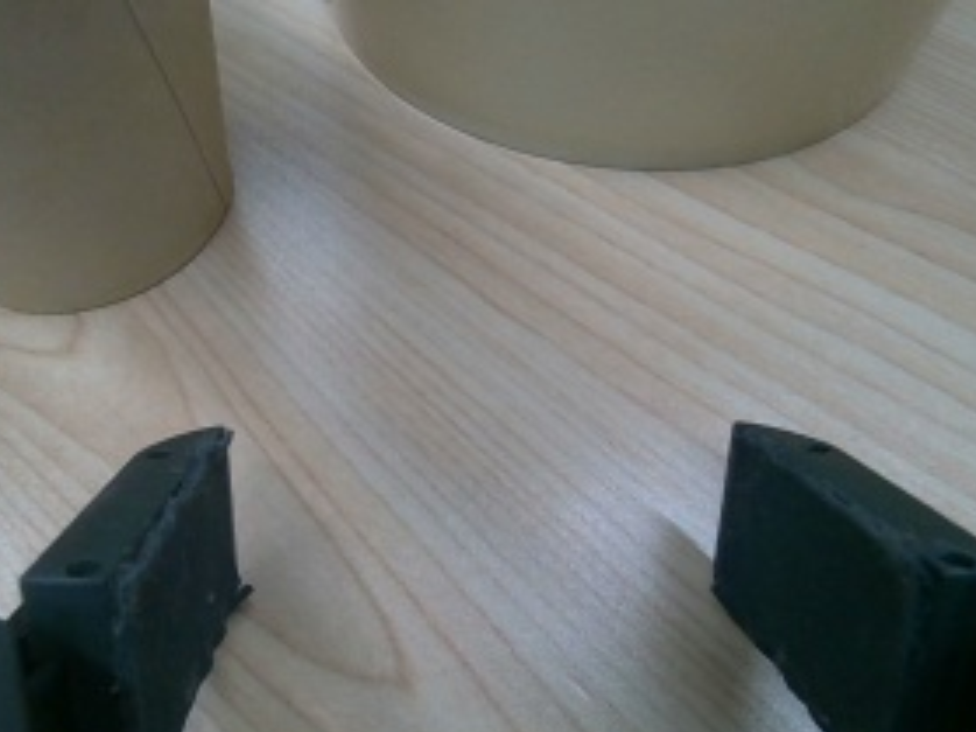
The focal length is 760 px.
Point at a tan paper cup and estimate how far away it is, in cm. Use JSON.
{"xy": [610, 82], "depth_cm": 13.1}
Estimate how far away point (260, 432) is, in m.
0.12
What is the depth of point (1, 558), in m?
0.11
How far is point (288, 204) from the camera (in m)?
0.14
